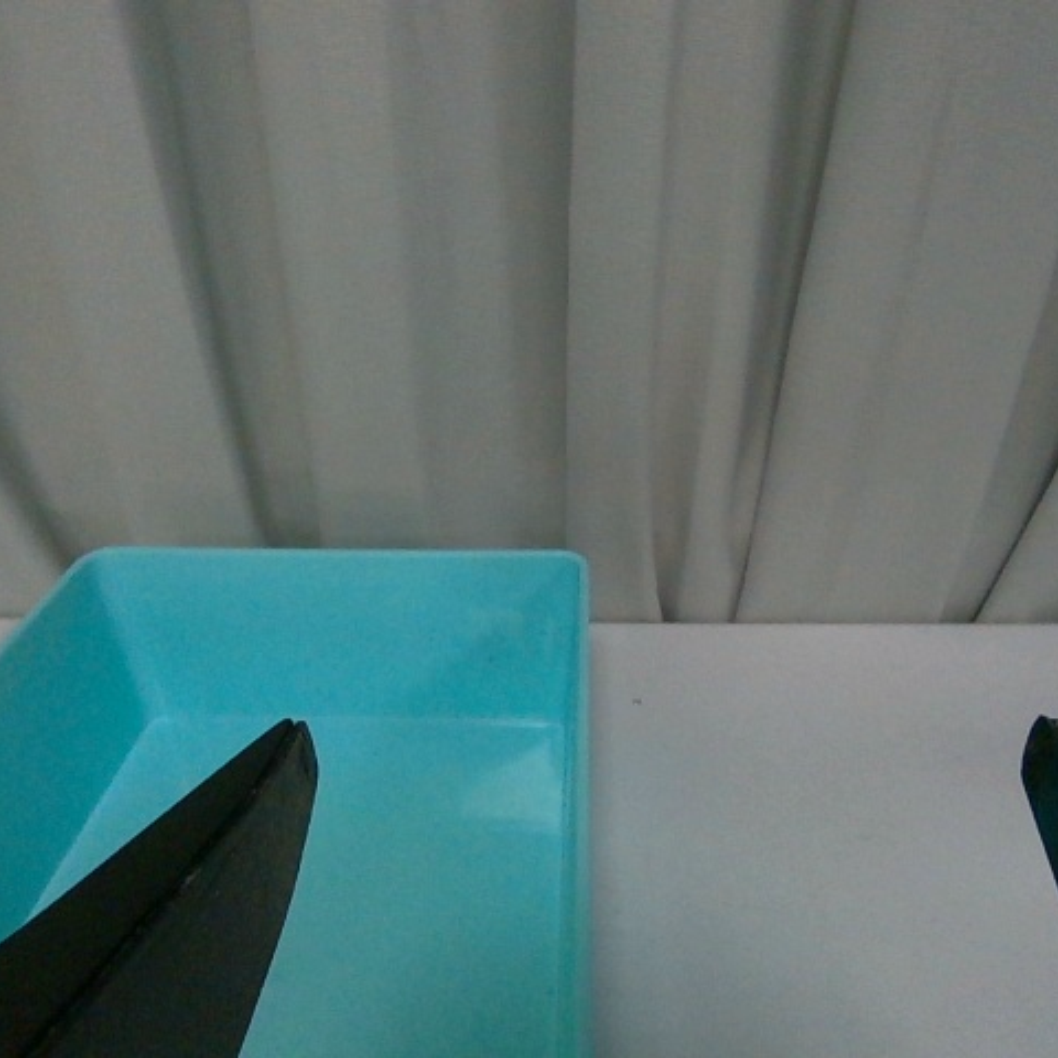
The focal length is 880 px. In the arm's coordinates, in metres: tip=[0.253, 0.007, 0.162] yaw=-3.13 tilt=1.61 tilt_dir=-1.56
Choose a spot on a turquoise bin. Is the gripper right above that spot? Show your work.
Turquoise bin: pixel (203, 664)
Going straight down, the gripper lands: below the picture
Offset right in the picture ~ -0.196 m
Offset up in the picture ~ 0.290 m
Picture right, in the arm's axes = (cos(yaw), sin(yaw)) = (cos(-3.13), sin(-3.13)) = (-1.000, -0.012)
Picture up, in the arm's axes = (-sin(yaw), cos(yaw)) = (0.012, -1.000)
Move = offset right * picture right + offset up * picture up = -0.196 * (-1.000, -0.012) + 0.290 * (0.012, -1.000) = (0.199, -0.288) m
Target = tip + move = (0.253, 0.007) + (0.199, -0.288) = (0.452, -0.281) m
Length of the move = sqrt(0.199**2 + (-0.288)**2) = 0.350 m
Lined up (within 0.02 m)? 0.350 >= 0.02, so no
